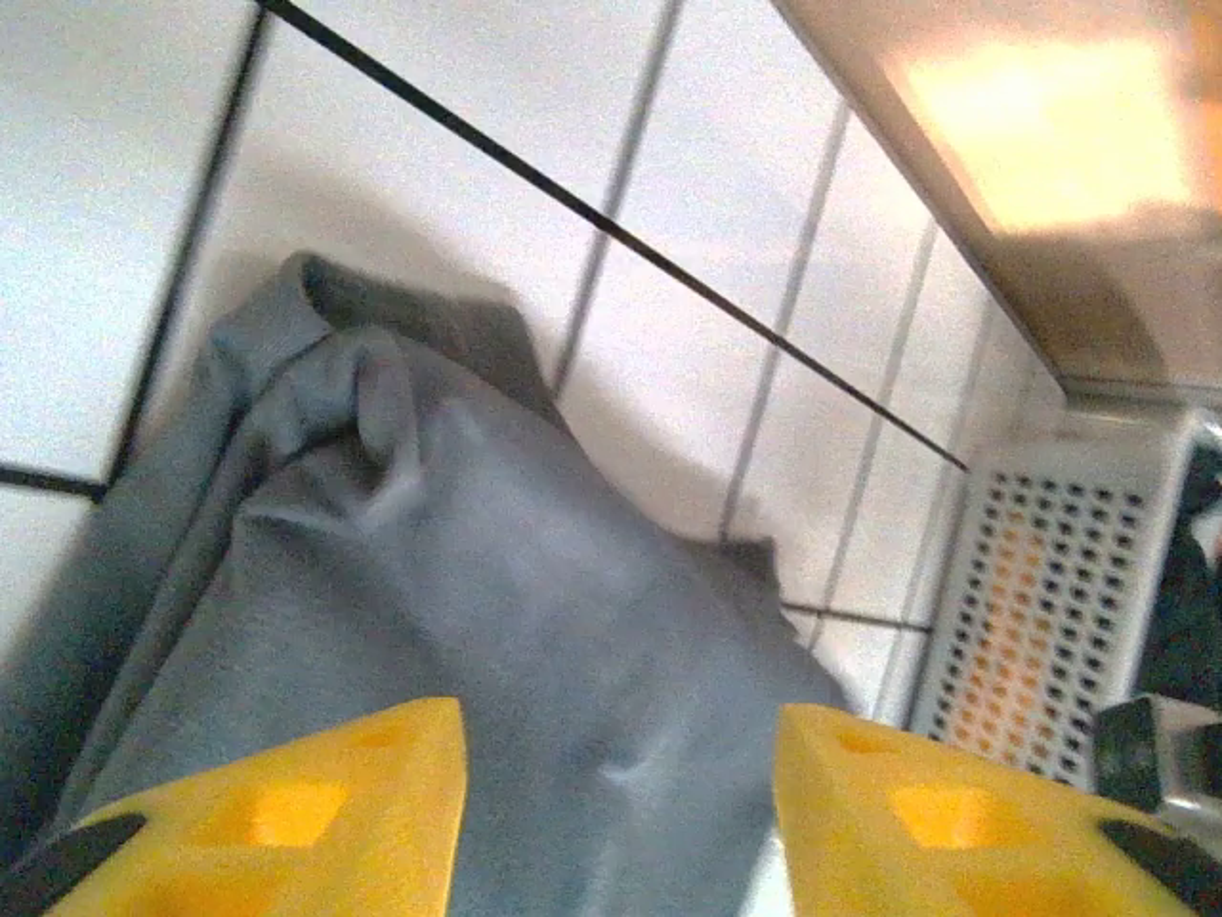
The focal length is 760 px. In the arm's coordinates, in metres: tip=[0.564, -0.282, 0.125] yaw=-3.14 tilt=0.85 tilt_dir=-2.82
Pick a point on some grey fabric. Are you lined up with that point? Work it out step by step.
Grey fabric: at (235, 587)
Going straight down, the gripper lands at: (295, 564)
Gap right in the picture ≈ -0.011 m
Gap up in the picture ≈ -0.003 m
Picture right, in the arm's axes = (cos(yaw), sin(yaw)) = (cos(-3.14), sin(-3.14)) = (-1.000, -0.002)
Picture up, in the arm's axes = (-sin(yaw), cos(yaw)) = (0.002, -1.000)
Move = gap right * picture right + gap up * picture up = -0.011 * (-1.000, -0.002) + (-0.003) * (0.002, -1.000) = (0.011, 0.003) m
New position = tip + move = (0.564, -0.282) + (0.011, 0.003) = (0.575, -0.279) m
Distance to move = sqrt(0.011^2 + 0.003^2) = 0.011 m
Lined up (within 0.02 m)? 0.011 < 0.02, so yes
